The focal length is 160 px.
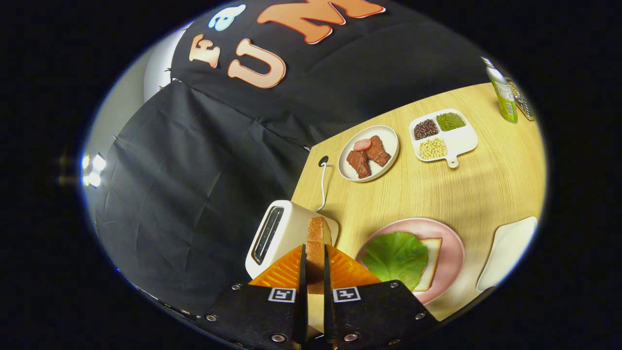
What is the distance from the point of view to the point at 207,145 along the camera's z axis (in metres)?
0.843

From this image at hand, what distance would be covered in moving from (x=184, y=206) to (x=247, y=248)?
1.615 feet

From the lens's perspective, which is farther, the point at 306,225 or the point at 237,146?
the point at 237,146

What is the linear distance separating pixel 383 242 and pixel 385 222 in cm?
6.1

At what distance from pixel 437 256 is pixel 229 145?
1.167 metres

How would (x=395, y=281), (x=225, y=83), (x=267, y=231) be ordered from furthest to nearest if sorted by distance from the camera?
(x=225, y=83)
(x=267, y=231)
(x=395, y=281)

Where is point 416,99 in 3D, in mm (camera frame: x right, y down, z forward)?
(382, -356, 437)

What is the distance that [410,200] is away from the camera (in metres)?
0.281

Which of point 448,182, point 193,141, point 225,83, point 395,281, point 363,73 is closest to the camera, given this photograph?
point 395,281

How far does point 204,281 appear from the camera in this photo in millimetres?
594

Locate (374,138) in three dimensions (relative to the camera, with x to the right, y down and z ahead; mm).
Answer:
(182, -151, 451)

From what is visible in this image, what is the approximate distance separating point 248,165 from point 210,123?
459 mm

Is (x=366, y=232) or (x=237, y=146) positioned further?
(x=237, y=146)

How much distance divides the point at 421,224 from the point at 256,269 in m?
0.318

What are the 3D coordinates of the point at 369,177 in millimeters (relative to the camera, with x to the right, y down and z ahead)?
(133, -11, 376)

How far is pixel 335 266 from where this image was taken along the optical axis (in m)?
0.100

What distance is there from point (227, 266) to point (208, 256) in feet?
0.444

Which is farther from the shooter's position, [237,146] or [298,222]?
[237,146]

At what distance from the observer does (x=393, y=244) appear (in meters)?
0.234

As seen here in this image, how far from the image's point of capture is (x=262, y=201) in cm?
101.5

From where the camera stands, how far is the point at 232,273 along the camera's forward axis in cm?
73.5

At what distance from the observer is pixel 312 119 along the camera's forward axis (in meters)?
0.865

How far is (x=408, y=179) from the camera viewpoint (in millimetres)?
310
